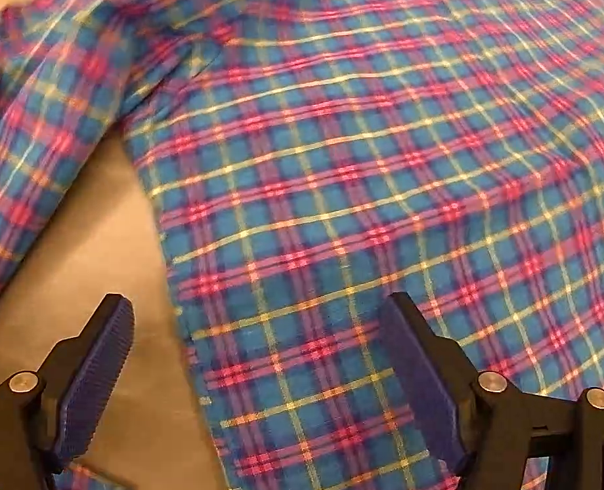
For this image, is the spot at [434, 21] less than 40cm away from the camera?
yes
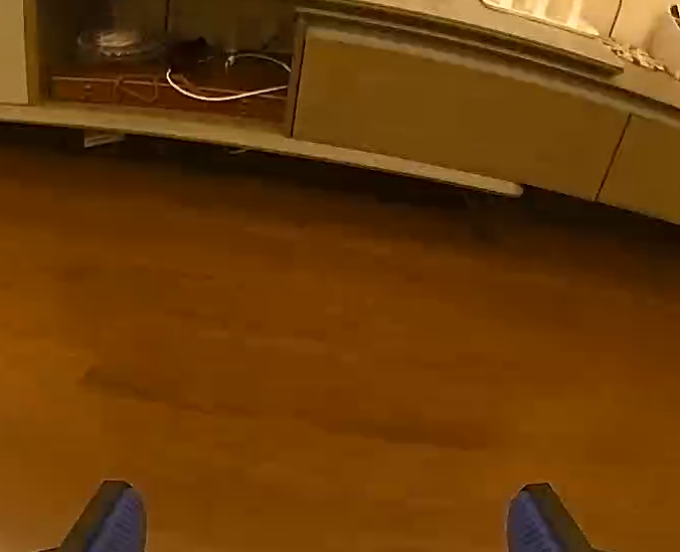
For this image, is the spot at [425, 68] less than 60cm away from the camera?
no
